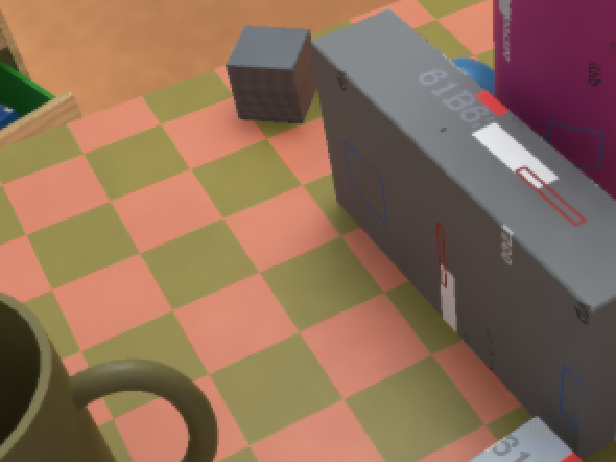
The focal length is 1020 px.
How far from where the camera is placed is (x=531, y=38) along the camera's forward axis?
366 millimetres

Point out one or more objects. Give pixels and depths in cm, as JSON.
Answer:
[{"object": "cube", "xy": [272, 74], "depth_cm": 52.4}, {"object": "box", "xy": [498, 231], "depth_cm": 34.8}]

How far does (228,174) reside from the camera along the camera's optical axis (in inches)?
20.54

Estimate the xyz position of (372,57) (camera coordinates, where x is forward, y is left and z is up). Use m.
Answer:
(0.420, -0.027, 0.070)

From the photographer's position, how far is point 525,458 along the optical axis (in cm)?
35.9

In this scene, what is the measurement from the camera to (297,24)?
1.97m

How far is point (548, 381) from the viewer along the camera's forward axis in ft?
1.19

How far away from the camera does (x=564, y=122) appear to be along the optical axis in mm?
379

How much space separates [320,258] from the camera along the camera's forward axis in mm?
472

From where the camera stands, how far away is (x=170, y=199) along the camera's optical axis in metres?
0.51
